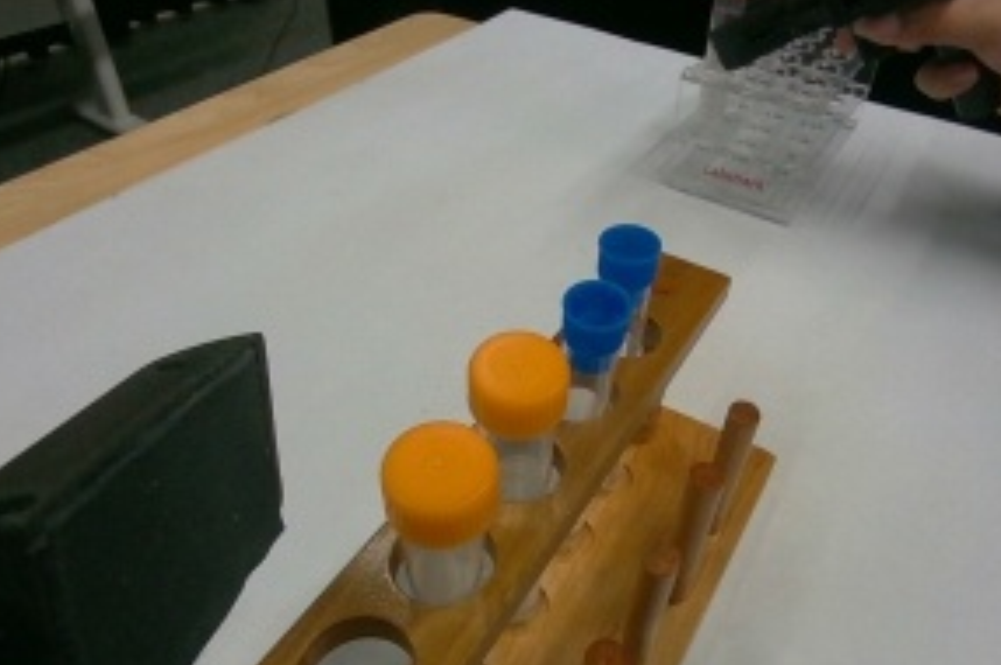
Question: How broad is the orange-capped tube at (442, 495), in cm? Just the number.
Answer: 1.8

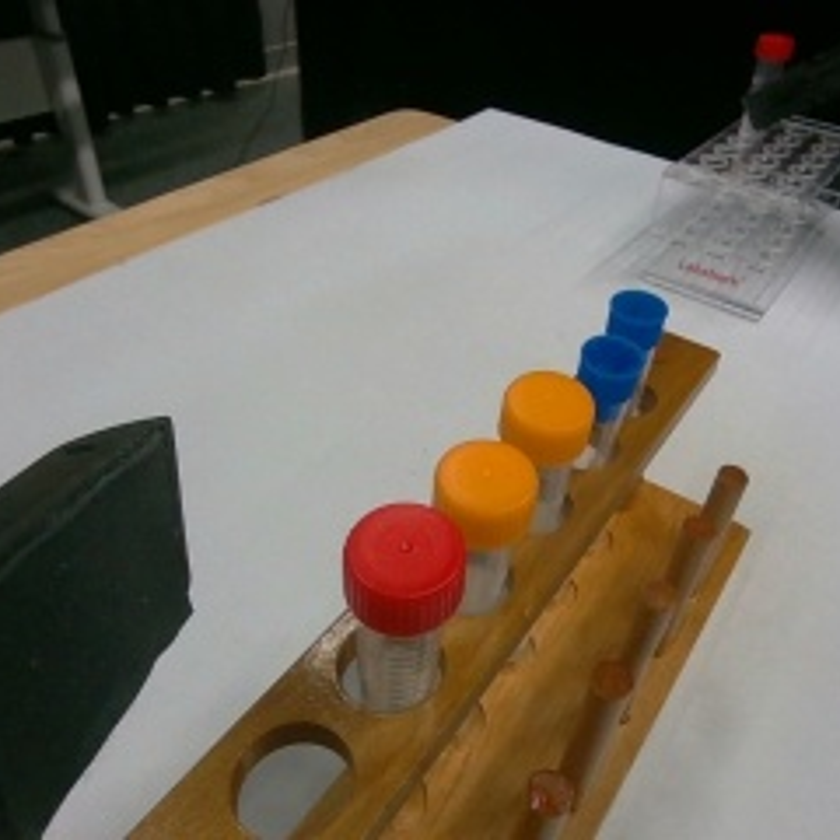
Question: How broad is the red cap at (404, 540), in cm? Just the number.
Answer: 2.0

